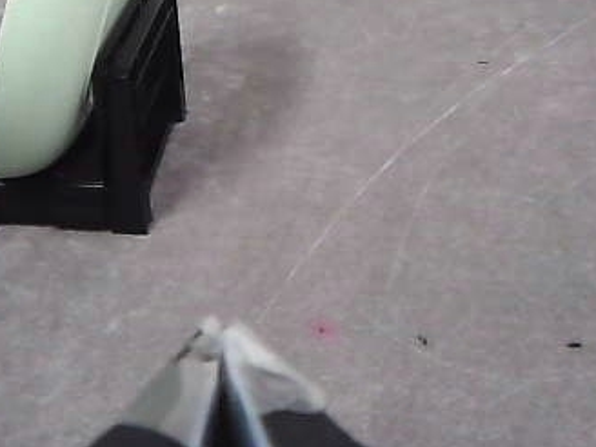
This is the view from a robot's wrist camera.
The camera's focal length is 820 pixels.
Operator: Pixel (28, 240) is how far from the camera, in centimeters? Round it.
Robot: I'd say 36 centimeters.
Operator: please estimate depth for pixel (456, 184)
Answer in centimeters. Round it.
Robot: Roughly 39 centimeters from the viewpoint.
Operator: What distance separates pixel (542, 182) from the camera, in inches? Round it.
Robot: Estimated at 15 inches.
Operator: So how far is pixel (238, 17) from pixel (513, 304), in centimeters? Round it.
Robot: It comes to 32 centimeters.
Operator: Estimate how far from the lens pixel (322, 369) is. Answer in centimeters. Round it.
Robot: I'd estimate 30 centimeters.
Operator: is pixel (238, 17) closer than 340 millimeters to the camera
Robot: no
